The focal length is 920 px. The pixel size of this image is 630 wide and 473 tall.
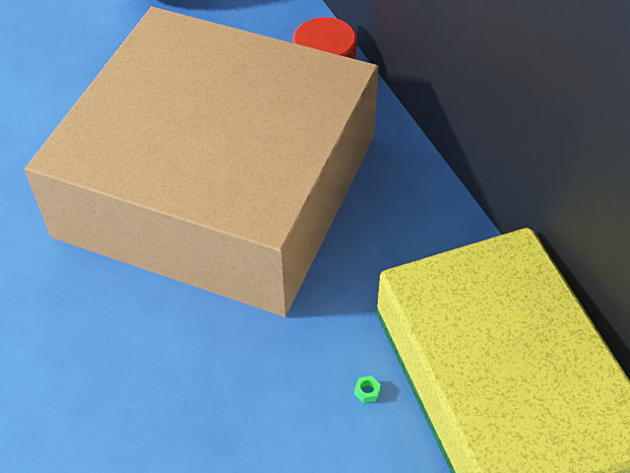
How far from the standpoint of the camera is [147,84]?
0.435 metres

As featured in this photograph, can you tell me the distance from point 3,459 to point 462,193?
24.6 cm

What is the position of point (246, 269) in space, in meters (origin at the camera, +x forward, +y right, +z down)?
(0.397, -0.030, 0.014)

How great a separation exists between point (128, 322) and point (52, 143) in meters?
0.088

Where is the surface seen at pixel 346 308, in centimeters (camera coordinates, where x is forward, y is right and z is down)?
(41.9, 1.5, 3.3)

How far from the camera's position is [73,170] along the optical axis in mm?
402

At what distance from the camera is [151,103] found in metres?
0.427

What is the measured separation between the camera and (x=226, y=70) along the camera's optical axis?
0.441m

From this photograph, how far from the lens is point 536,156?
0.387m

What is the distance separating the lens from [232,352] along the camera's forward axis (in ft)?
1.331

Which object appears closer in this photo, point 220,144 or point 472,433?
point 472,433

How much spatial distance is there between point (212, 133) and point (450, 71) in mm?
116

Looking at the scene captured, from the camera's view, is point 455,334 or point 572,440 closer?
point 572,440

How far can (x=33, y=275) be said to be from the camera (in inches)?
16.99

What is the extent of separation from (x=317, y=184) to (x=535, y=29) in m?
0.111

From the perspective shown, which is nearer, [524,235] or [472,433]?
[472,433]

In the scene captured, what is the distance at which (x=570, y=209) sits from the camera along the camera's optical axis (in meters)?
0.378
